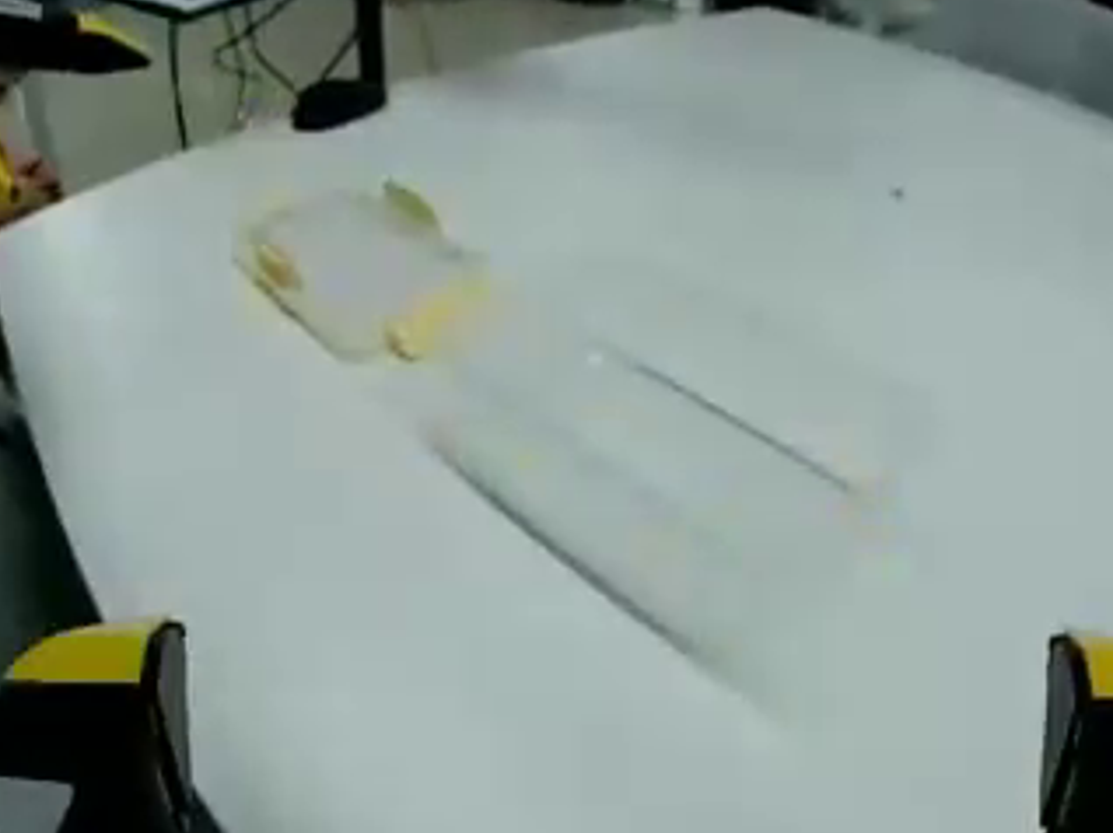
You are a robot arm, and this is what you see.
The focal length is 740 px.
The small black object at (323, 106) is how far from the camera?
Roughly 631 millimeters
